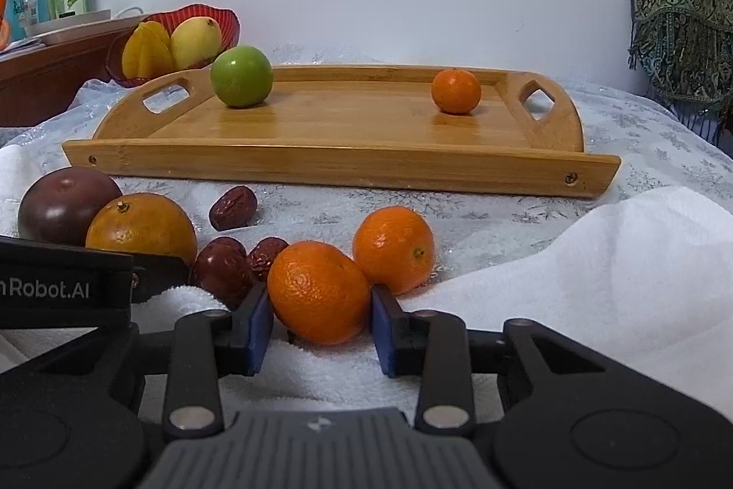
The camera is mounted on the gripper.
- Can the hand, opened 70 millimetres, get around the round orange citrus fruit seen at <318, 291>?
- yes
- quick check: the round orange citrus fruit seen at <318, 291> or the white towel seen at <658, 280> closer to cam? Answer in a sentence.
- Of the two, the round orange citrus fruit seen at <318, 291> and the white towel seen at <658, 280>, the one nearest the camera is the round orange citrus fruit.
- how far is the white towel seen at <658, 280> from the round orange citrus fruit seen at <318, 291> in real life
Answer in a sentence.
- The distance of the round orange citrus fruit seen at <318, 291> from the white towel seen at <658, 280> is about 160 millimetres.
